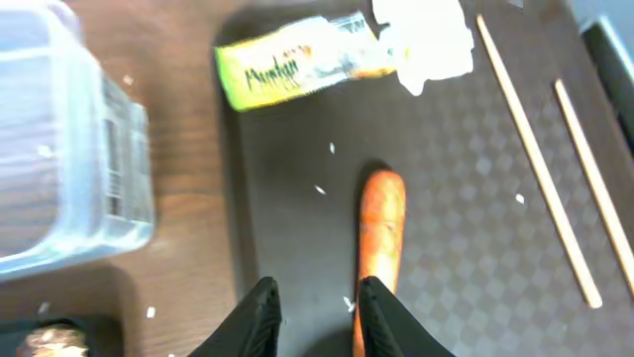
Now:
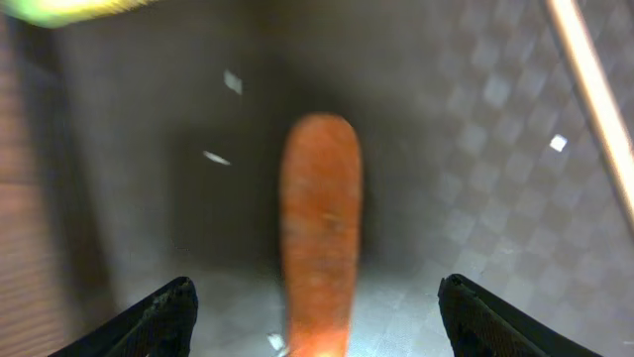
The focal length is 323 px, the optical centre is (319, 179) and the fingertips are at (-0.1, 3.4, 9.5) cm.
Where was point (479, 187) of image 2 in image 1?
[472, 220]
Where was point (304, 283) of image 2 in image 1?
[371, 261]
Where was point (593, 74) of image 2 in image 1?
[540, 160]
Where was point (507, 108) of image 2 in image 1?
[490, 175]
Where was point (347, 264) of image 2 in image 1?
[396, 251]
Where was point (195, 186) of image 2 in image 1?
[307, 205]
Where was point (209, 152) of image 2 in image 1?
[317, 185]
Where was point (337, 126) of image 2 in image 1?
[392, 178]
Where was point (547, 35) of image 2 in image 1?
[515, 135]
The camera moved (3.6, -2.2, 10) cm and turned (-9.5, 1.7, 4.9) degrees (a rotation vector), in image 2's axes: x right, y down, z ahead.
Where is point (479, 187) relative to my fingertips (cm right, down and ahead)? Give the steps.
Same point in image 1: (472, 220)
Lens distortion: small
Corrected for the turn = (472, 220) rotated by (9.5, -1.7, -4.9) degrees = (460, 154)
Parallax in y = 154 - 187 = -33 px
Pixels from centre = 154 - 179 = -25 px
Depth = (focal length · move down - pixels from centre · move ahead) / parallax = (323 · (-2.2) - (-25) · 10) / (-33) = (-710.6 - (-250)) / (-33) = -460.6 / (-33) = 14.0 cm
Right of the camera = (x - centre x) · depth / focal length = (479 - 319) · 14.0 / 323 = 6.9 cm
Down from the camera = (y - centre y) · depth / focal length = (187 - 179) · 14.0 / 323 = 0.3 cm
From the fingertips = (right, down, depth) - fingertips = (6.9, 0.3, 14.0) - (-0.1, 3.4, 9.5) = (7.0, -3.1, 4.5) cm
Would closing now pinch that exact spot? no
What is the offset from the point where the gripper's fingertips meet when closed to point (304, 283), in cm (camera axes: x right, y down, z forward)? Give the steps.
Same point in image 1: (371, 261)
Lens distortion: small
Corrected for the turn = (371, 261) rotated by (9.5, -1.7, -4.9) degrees = (364, 201)
Parallax in y = 201 - 283 = -82 px
Pixels from centre = 201 - 179 = 22 px
Depth = (focal length · move down - pixels from centre · move ahead) / parallax = (323 · (-2.2) - 22 · 10) / (-82) = (-710.6 - 220) / (-82) = -930.6 / (-82) = 11.3 cm
Right of the camera = (x - centre x) · depth / focal length = (304 - 319) · 11.3 / 323 = -0.5 cm
Down from the camera = (y - centre y) · depth / focal length = (283 - 179) · 11.3 / 323 = 3.6 cm
From the fingertips = (right, down, depth) - fingertips = (-0.5, 3.6, 11.3) - (-0.1, 3.4, 9.5) = (-0.4, 0.2, 1.8) cm
Would closing now pinch that exact spot? no
